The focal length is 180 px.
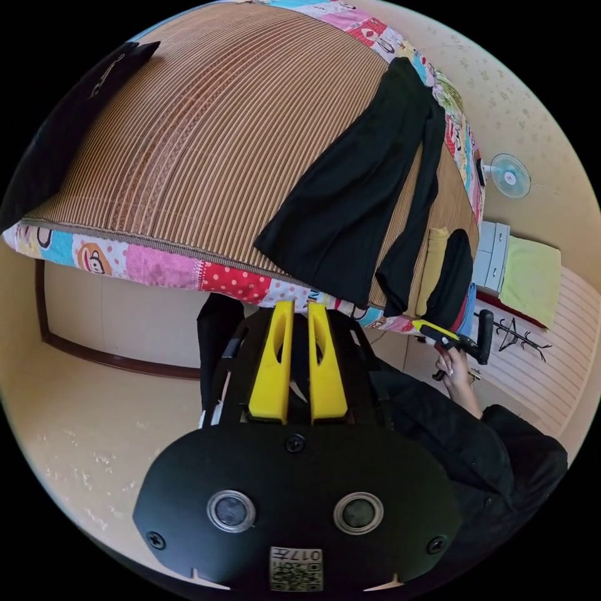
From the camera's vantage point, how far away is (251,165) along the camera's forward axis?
0.21 metres

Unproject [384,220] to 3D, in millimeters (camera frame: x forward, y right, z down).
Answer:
(362, 191, -206)

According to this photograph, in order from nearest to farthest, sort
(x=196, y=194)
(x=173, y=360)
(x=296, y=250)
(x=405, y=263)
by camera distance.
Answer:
(x=196, y=194) < (x=296, y=250) < (x=405, y=263) < (x=173, y=360)

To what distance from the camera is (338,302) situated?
0.38 m

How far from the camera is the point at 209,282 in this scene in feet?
0.82

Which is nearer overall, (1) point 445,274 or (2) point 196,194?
(2) point 196,194

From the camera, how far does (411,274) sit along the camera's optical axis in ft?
1.52

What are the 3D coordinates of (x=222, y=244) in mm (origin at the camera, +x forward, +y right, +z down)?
(235, -121, -93)

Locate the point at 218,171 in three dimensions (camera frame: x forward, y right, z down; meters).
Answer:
(0.191, -0.123, -0.194)

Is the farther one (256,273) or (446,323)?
(446,323)

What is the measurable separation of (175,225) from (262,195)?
13.7cm

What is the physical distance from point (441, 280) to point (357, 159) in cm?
50.3

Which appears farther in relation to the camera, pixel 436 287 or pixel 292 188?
pixel 436 287

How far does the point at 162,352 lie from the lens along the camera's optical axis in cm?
90.1

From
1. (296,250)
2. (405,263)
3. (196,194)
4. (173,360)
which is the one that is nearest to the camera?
(196,194)

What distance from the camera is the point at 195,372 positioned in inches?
38.69

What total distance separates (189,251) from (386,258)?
41.9 centimetres

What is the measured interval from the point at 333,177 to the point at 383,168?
0.17 metres

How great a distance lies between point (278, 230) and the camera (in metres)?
0.25

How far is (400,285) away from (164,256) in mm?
523

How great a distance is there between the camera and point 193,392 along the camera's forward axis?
0.89 meters

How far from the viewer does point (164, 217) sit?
7.11 inches
